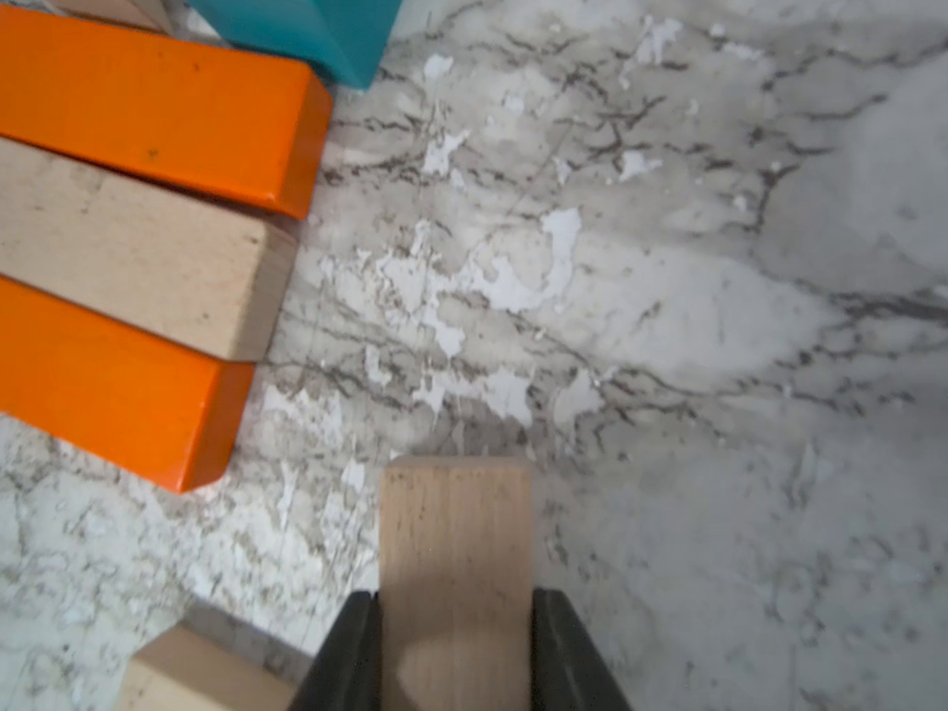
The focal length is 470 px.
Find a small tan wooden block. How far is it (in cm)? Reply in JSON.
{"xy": [140, 252], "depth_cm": 10.2}
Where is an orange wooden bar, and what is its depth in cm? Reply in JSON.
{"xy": [121, 391], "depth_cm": 10.2}
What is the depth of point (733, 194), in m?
0.097
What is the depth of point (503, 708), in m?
0.076
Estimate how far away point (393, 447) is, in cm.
10.6
